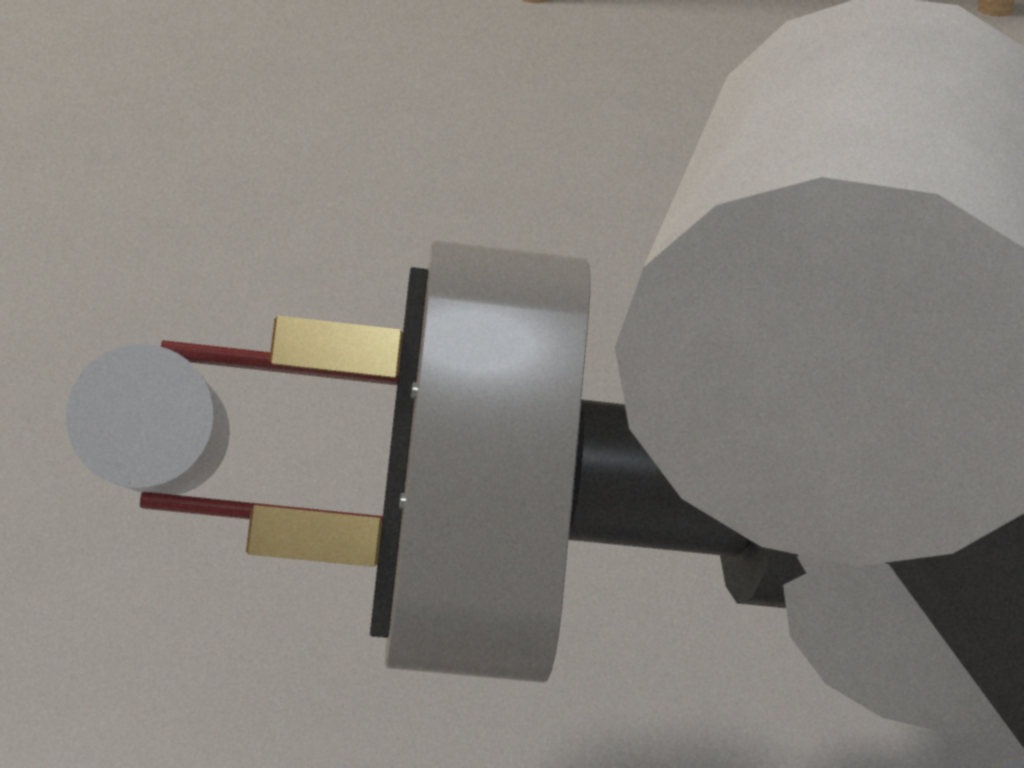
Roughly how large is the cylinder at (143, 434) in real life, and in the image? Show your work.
Real size ≈ 4.2 cm
Endpoints: (126, 487), (172, 351)
Size in pixels = sqrt((172 - 126)^2 + (487 - 351)^2) = 144 px
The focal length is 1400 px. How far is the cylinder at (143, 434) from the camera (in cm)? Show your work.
Depth = focal length * real size / size in pixels = 1400 * 4.2 / 144 = 40.8 cm
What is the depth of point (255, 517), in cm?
43.1
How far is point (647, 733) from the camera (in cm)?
52.8
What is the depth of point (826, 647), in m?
0.44
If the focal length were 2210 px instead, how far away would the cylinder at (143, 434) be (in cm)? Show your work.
Depth = focal length * real size / size in pixels = 2210 * 4.2 / 144 = 64.5 cm
